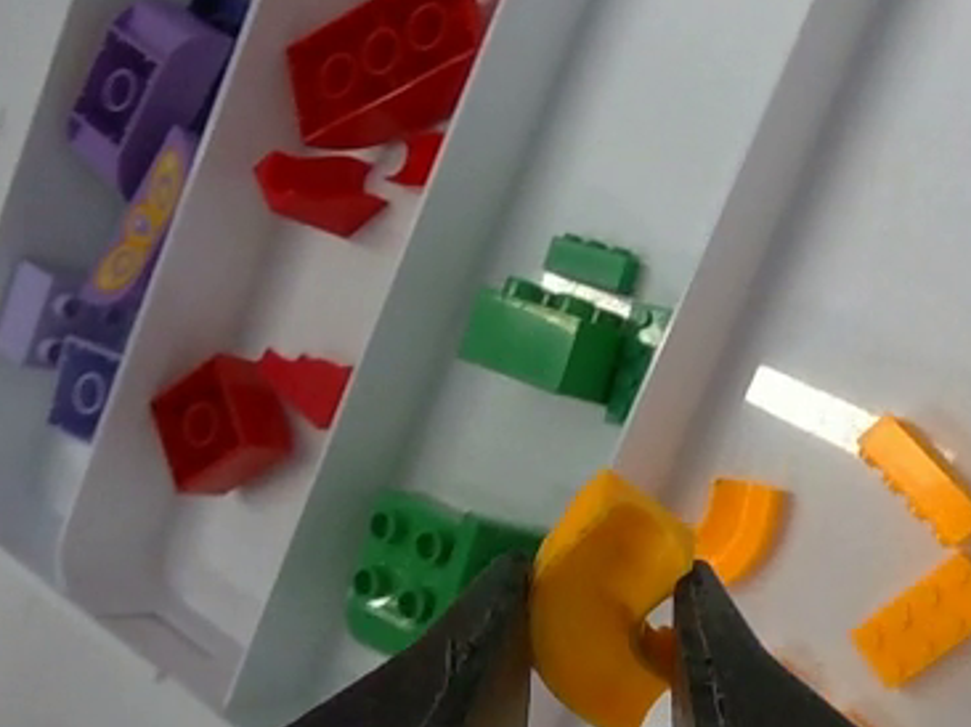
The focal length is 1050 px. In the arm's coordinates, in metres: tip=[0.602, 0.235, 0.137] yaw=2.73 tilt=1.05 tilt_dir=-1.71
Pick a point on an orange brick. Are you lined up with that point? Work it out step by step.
Orange brick: at (614, 608)
Going straight down, the gripper lands at: (602, 582)
Offset right in the picture ≈ 0.006 m
Offset up in the picture ≈ -0.004 m
Picture right, in the arm's axes = (cos(yaw), sin(yaw)) = (cos(2.73), sin(2.73)) = (-0.916, 0.400)
Picture up, in the arm's axes = (-sin(yaw), cos(yaw)) = (-0.400, -0.916)
Move = offset right * picture right + offset up * picture up = 0.006 * (-0.916, 0.400) + (-0.004) * (-0.400, -0.916) = (-0.004, 0.006) m
Goal = tip + move = (0.602, 0.235) + (-0.004, 0.006) = (0.598, 0.241) m
Distance to move = sqrt((-0.004)^2 + 0.006^2) = 0.007 m
Lined up (within 0.02 m)? 0.007 < 0.02, so yes
